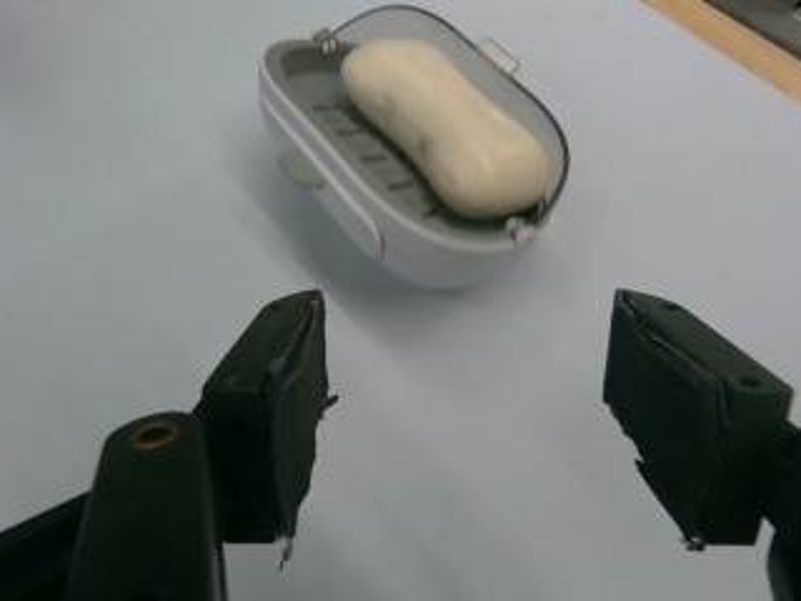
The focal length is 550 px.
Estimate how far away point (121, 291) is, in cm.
22.5
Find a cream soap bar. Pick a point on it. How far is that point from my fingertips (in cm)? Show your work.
Where the fingertips would meet: pixel (465, 331), depth ≈ 11.2 cm
Cream soap bar: pixel (476, 154), depth ≈ 18.9 cm
Ahead = object depth − fingertip depth = 18.9 − 11.2 = 7.7 cm
Right of the fingertips ≈ 1.0 cm
Down from the fingertips ≈ -5.7 cm
Straight-line distance = √(ahead² + right² + down²) = √(7.7² + 1.0² + (-5.7)²) = 9.6 cm
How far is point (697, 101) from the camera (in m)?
0.288
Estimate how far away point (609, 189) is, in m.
0.258
